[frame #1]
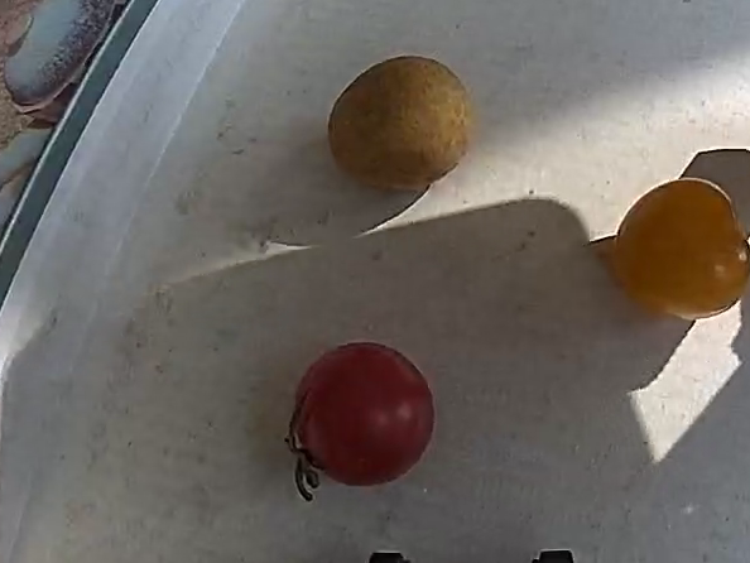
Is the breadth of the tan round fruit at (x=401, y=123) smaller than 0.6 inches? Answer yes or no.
No
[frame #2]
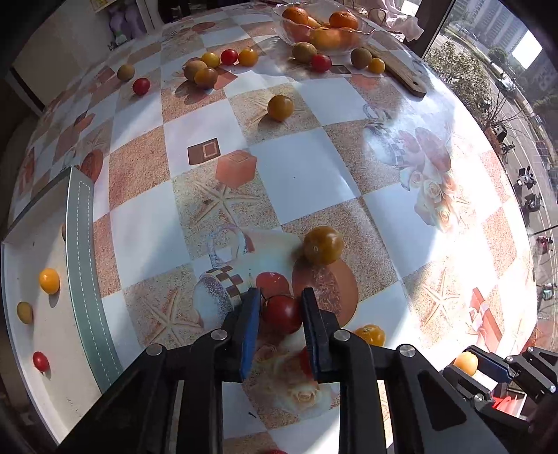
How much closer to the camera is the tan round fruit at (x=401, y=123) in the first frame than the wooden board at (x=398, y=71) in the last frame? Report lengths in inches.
1.8 inches
